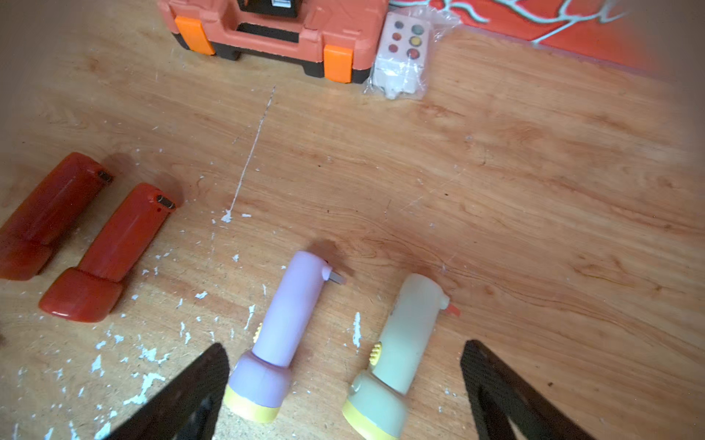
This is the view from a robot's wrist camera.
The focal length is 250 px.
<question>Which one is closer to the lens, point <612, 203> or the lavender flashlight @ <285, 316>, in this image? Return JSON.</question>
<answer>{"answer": "lavender flashlight @ <285, 316>"}</answer>
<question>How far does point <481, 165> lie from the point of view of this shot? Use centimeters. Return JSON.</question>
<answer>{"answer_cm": 29.4}</answer>
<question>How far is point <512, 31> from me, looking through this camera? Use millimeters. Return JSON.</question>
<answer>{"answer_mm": 382}</answer>
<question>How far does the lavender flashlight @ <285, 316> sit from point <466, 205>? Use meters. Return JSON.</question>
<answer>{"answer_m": 0.219}</answer>
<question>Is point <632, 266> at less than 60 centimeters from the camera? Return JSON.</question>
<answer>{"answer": true}</answer>
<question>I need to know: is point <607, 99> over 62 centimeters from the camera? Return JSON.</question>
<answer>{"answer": false}</answer>
